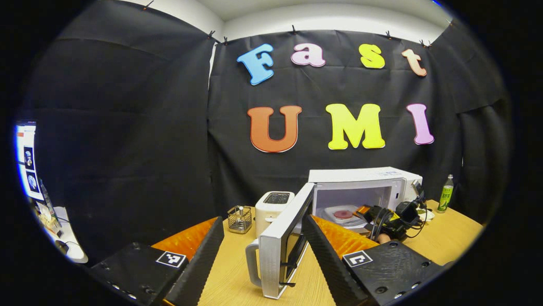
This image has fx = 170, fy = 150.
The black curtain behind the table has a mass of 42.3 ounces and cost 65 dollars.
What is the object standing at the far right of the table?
A green bottle
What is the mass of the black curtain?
The black curtain has a mass of 42.3 ounces.
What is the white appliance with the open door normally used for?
It is normally used for heating food.
Work out how far the surface at (165, 39) is from the camera's viewpoint. Tell me briefly.
Maybe 604 mm.
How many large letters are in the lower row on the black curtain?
Three letters
